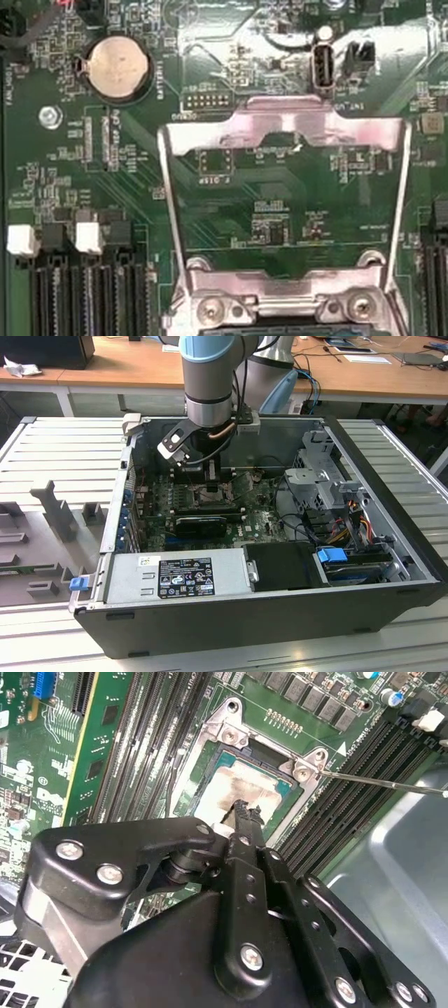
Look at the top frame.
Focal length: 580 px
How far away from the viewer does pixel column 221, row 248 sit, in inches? About 7.2 in from the camera.
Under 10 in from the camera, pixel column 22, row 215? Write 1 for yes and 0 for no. 1
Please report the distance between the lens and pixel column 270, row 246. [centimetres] The depth is 18.2 cm.
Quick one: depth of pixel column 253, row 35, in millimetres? Depth: 191 mm.
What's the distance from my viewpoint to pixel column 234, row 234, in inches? 7.2 in, roughly.
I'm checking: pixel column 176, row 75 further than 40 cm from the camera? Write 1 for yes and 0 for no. 0
